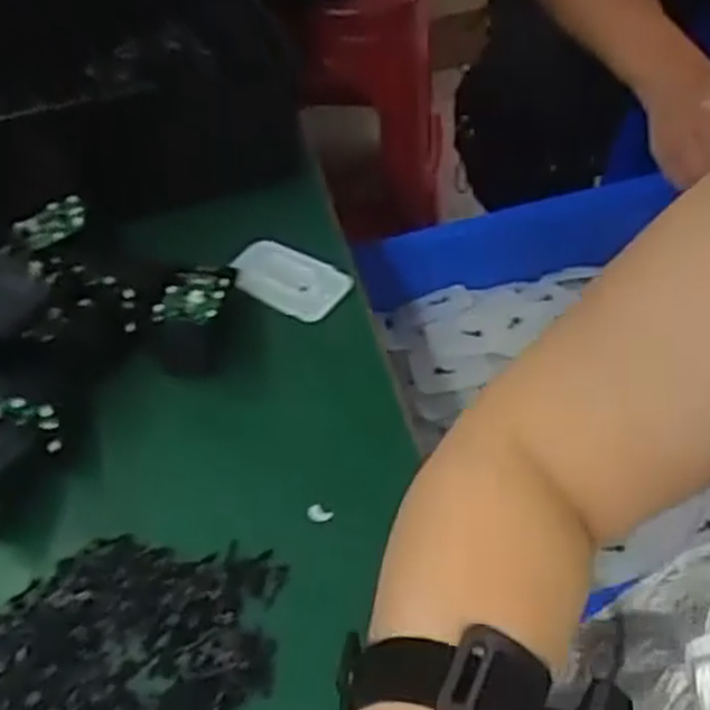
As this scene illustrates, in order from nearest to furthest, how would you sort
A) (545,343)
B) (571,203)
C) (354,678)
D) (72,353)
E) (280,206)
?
(354,678), (545,343), (72,353), (280,206), (571,203)

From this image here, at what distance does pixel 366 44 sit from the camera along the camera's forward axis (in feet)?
4.037

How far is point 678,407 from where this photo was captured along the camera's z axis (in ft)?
0.845

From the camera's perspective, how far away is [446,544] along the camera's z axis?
1.008ft

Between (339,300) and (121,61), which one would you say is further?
(121,61)

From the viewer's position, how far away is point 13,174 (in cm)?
50.0

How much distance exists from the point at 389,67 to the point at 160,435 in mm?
1025

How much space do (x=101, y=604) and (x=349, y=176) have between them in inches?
54.27

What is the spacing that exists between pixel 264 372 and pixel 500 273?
439mm

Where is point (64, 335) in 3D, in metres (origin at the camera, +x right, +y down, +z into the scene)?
(-0.148, -0.010, 0.435)

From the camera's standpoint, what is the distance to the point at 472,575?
0.999ft

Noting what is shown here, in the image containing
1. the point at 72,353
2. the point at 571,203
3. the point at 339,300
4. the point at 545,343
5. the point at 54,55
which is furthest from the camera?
the point at 571,203

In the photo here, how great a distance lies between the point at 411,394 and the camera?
767mm

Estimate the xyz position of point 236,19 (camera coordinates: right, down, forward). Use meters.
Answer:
(-0.083, -0.235, 0.611)

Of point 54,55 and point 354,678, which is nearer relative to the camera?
point 354,678

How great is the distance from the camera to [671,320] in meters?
0.266

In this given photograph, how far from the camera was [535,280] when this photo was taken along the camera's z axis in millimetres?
850

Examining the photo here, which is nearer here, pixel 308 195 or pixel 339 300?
pixel 339 300

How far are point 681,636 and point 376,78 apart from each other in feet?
3.640

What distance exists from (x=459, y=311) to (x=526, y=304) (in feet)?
0.215

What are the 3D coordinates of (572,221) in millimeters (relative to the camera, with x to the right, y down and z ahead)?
(205, -126, 823)

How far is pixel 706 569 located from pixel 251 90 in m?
0.445

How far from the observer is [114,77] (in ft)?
2.006
